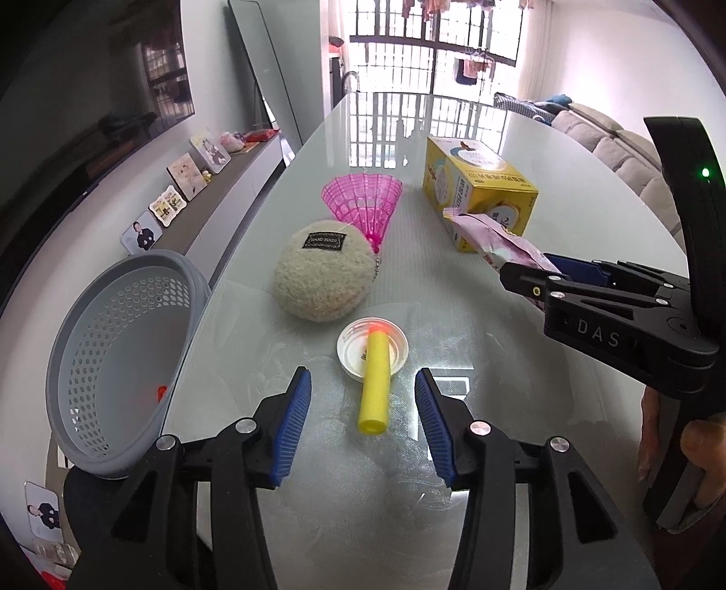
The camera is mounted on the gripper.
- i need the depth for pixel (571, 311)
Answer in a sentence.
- The camera sees pixel (571, 311) at a depth of 8.9 centimetres.
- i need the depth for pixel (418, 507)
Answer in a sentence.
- The camera sees pixel (418, 507) at a depth of 11.2 centimetres.
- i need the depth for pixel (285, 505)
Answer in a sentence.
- The camera sees pixel (285, 505) at a depth of 11.1 centimetres.
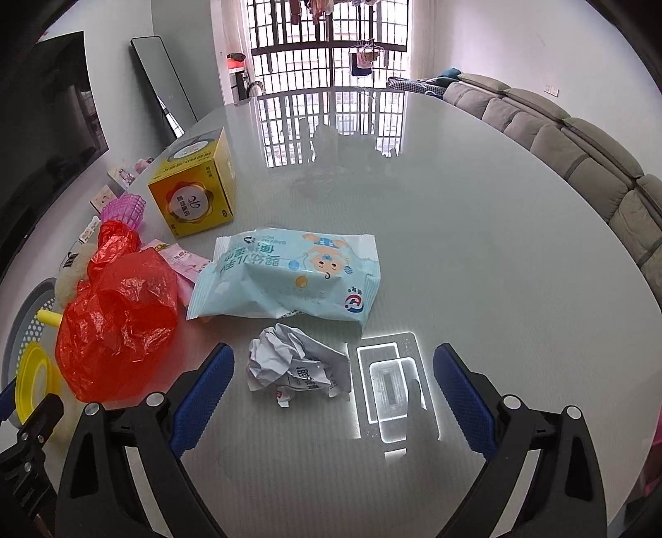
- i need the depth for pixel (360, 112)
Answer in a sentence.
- The camera sees pixel (360, 112) at a depth of 47.8 centimetres.
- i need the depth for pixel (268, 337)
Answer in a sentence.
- The camera sees pixel (268, 337) at a depth of 10.8 centimetres.
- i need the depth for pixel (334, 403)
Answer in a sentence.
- The camera sees pixel (334, 403) at a depth of 12.2 centimetres.
